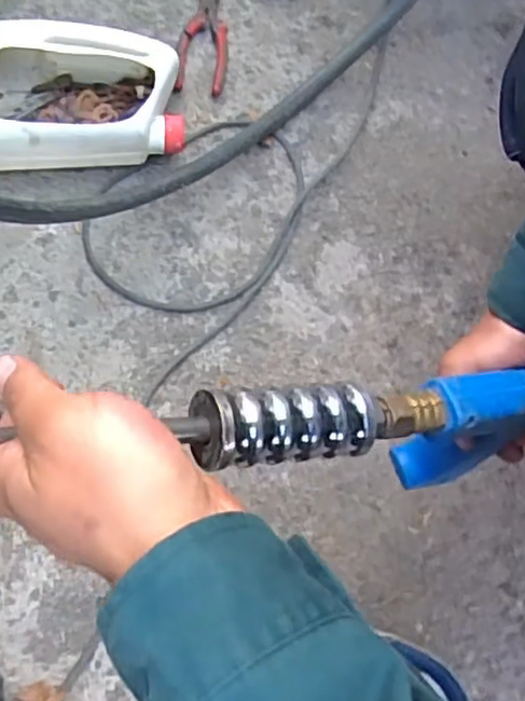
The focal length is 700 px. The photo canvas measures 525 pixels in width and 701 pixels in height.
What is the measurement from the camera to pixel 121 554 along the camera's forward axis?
25.4 centimetres

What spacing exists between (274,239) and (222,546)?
0.556 metres

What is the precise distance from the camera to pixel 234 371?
745mm

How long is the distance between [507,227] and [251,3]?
1.362 feet

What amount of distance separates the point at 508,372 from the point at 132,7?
63.6 cm

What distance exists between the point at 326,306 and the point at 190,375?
0.537 ft

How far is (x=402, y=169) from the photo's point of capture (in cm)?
82.2

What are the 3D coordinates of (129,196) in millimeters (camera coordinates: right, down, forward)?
(-134, -155, 682)

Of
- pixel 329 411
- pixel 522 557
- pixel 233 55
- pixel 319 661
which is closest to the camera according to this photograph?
pixel 319 661

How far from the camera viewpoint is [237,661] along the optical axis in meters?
0.233

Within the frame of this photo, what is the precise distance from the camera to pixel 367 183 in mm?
810

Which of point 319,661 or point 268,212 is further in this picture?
point 268,212

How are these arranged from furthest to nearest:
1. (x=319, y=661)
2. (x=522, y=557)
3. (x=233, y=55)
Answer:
(x=233, y=55)
(x=522, y=557)
(x=319, y=661)

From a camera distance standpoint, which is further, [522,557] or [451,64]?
[451,64]

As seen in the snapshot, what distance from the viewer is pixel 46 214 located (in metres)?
0.599

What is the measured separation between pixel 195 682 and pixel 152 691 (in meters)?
0.016

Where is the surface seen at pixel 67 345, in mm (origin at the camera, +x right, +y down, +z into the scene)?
(-205, -7, 727)

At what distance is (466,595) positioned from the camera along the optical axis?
2.409 ft

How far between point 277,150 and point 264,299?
181 mm

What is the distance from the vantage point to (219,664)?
233mm

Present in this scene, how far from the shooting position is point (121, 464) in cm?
25.9

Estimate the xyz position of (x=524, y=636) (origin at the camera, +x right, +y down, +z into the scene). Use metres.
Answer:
(0.232, 0.248, 0.731)

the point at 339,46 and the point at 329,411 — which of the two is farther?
the point at 339,46
